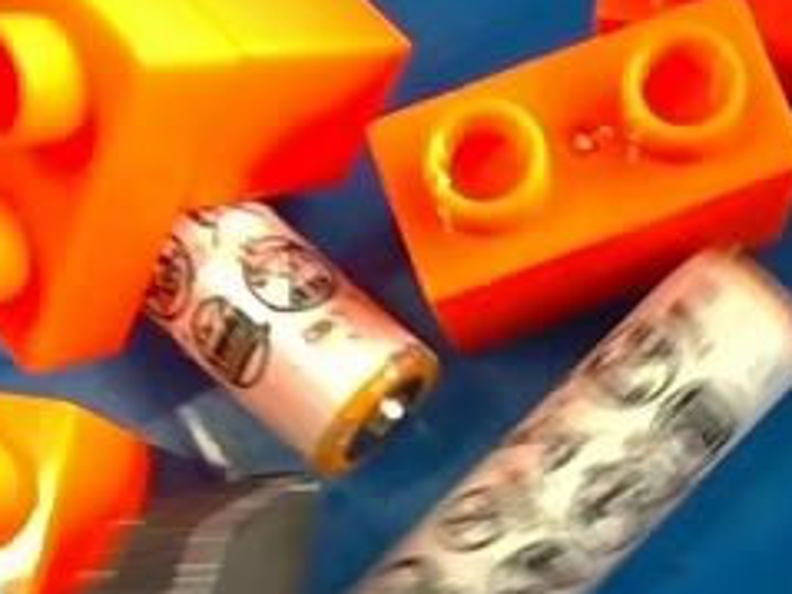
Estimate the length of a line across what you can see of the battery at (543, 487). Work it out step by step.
True size ≈ 1.4 cm
Endpoints: (500, 446), (619, 561)
Apparent size = √((619 − 500)² + (561 − 446)²) = 165 px
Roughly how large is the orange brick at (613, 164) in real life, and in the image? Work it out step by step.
True size ≈ 3.2 cm
Endpoints: (404, 242), (787, 100)
Apparent size = √((787 − 404)² + (242 − 100)²) = 408 px
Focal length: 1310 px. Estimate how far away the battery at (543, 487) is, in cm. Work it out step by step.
Depth = focal length × true size / apparent size = 1310 × 1.4 / 165 = 11.1 cm
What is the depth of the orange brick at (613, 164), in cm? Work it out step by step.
Depth = focal length × true size / apparent size = 1310 × 3.2 / 408 = 10.3 cm
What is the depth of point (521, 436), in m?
0.111
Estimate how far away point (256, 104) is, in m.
0.103
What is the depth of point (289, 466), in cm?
12.0
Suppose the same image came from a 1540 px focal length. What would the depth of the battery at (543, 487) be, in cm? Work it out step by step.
Depth = focal length × true size / apparent size = 1540 × 1.4 / 165 = 13.1 cm
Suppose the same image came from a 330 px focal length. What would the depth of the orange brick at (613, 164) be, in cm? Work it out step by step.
Depth = focal length × true size / apparent size = 330 × 3.2 / 408 = 2.6 cm
